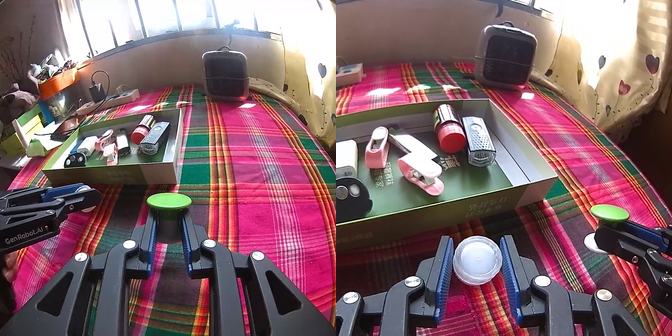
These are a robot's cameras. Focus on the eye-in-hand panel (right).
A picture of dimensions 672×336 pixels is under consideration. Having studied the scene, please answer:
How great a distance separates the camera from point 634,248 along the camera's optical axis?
0.115 metres

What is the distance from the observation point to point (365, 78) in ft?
1.098

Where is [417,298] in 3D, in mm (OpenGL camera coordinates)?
(-32, -50, -63)

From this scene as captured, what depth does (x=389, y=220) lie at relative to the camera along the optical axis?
0.113 metres

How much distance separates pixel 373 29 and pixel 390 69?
0.143m

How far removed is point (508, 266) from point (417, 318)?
4.7cm

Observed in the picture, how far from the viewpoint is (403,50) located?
0.435m

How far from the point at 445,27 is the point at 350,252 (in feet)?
1.812

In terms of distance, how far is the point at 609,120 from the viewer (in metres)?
0.570

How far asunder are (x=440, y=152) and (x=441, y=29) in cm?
43.2

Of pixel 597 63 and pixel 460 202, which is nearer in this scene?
pixel 460 202

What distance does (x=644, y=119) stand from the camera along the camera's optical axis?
30.88 inches

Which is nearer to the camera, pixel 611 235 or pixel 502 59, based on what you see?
pixel 611 235

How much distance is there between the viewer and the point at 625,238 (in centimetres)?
12.3

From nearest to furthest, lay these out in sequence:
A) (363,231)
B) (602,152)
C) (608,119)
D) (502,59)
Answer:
(363,231)
(602,152)
(502,59)
(608,119)

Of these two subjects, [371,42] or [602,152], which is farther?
[371,42]

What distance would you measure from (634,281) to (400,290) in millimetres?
216

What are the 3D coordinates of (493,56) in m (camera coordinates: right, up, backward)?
(-0.013, 0.217, -0.360)

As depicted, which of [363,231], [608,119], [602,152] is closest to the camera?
[363,231]

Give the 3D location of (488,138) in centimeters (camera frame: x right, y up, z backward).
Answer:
(-1.6, 3.2, -21.7)

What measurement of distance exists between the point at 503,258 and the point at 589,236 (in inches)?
3.53

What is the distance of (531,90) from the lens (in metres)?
0.468

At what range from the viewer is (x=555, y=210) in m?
0.201
